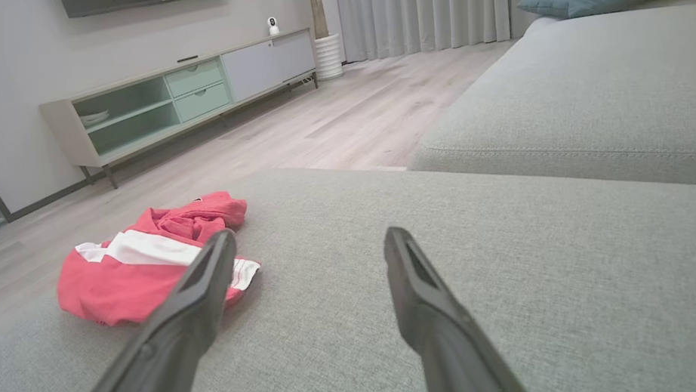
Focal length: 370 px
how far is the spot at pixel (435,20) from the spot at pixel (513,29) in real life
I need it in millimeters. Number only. 668
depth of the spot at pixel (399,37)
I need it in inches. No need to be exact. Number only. 150
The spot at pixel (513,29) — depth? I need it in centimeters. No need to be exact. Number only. 337
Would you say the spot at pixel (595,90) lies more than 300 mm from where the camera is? yes
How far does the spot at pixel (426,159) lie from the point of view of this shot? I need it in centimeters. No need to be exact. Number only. 63
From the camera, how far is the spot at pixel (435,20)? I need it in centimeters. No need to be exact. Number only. 358
